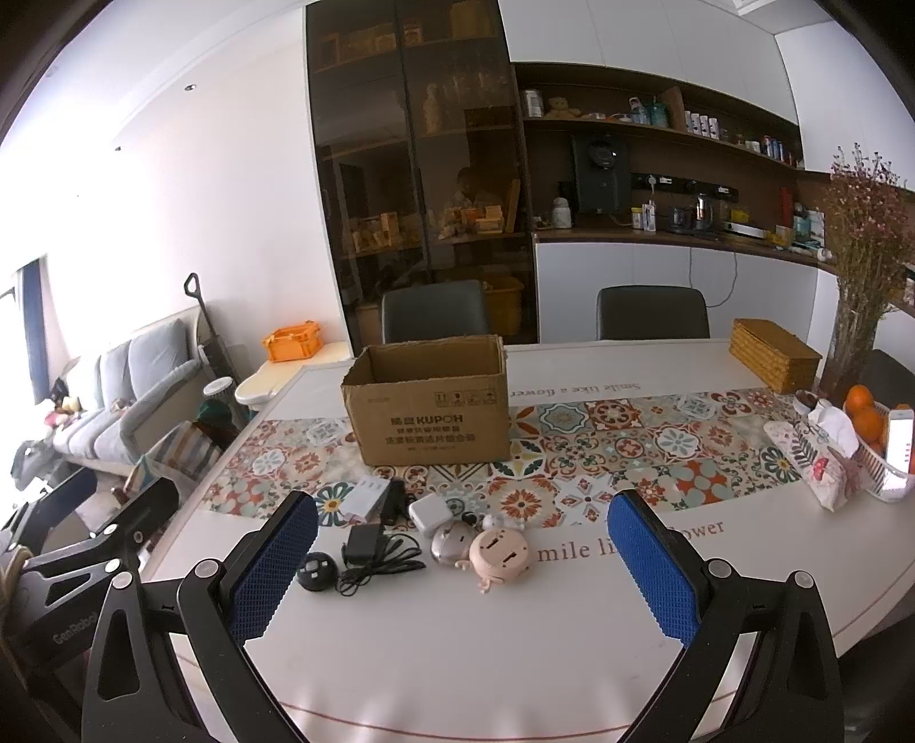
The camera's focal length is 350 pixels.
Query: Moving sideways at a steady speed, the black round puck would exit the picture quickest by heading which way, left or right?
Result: left
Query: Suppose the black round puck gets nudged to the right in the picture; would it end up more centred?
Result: yes
